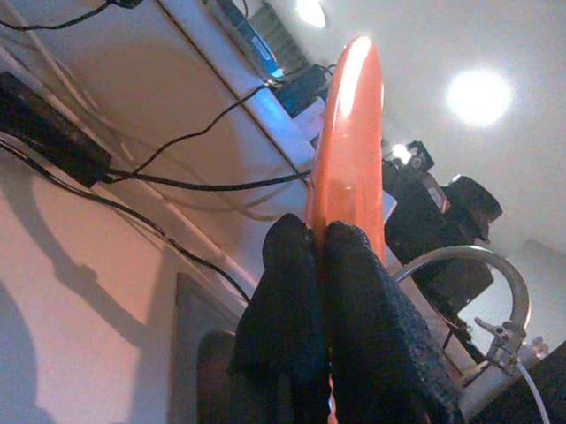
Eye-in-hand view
[INFO] camera depth of the point at <42, 79>: 38.0 cm
[INFO] the point at <80, 89> compared to the point at <152, 204>, nearer: the point at <80, 89>
[INFO] nearest to cam (the point at <105, 140>|the point at <300, 81>): the point at <105, 140>
[INFO] the point at <49, 76> depth (from camera): 38.2 cm
